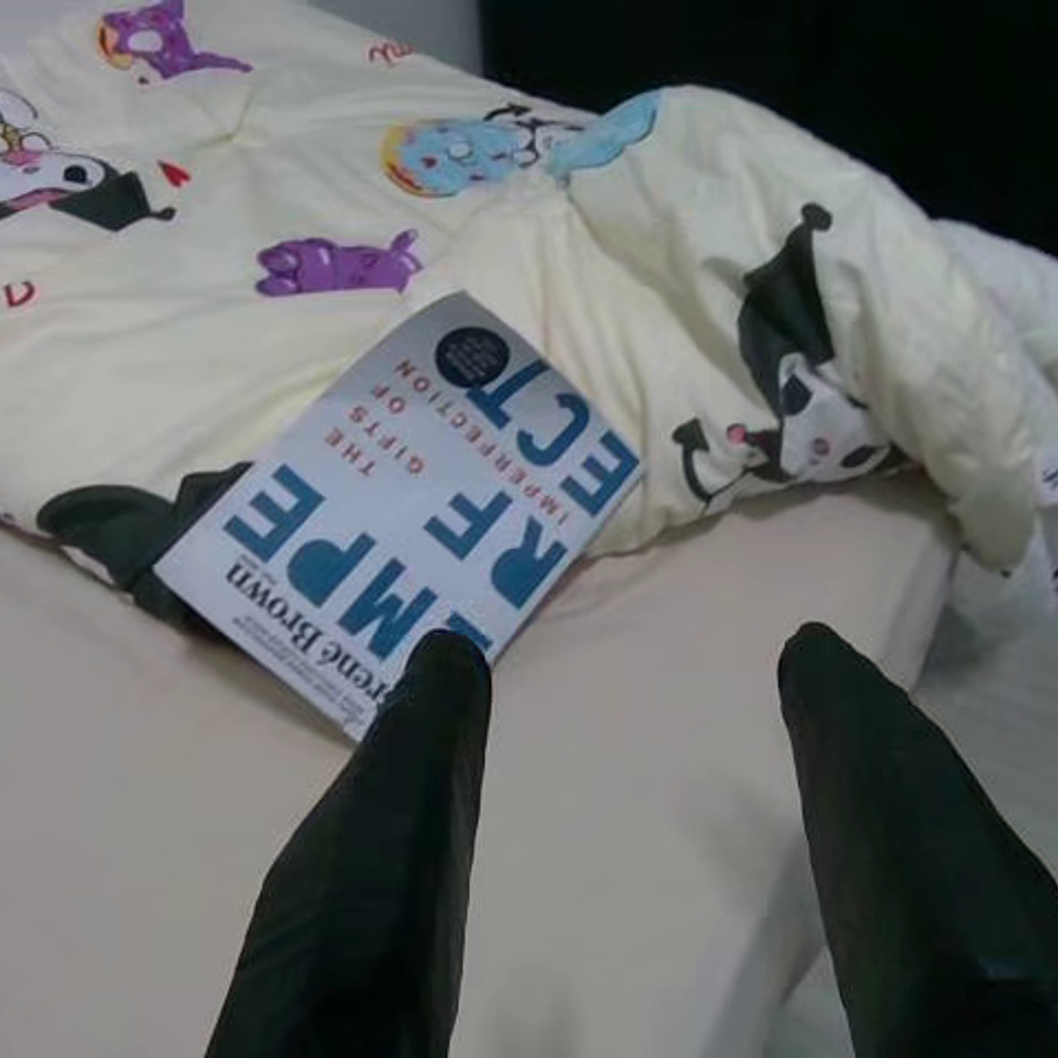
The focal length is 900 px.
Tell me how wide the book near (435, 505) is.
0.185 metres
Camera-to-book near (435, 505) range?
0.416 metres
